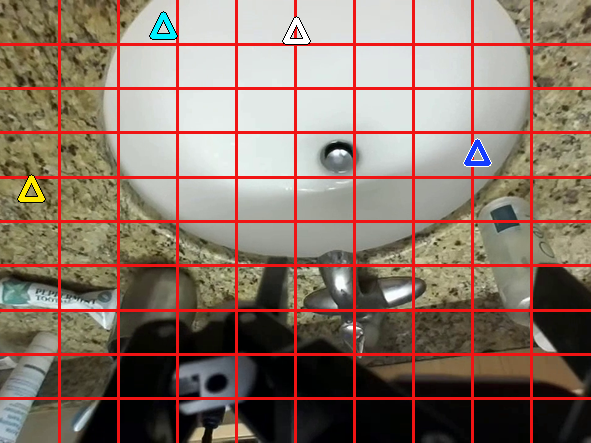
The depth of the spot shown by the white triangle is 0.373 m.
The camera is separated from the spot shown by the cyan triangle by 0.385 m.
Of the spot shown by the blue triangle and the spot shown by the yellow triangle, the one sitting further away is the spot shown by the yellow triangle.
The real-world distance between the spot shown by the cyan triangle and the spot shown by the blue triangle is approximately 0.307 m.
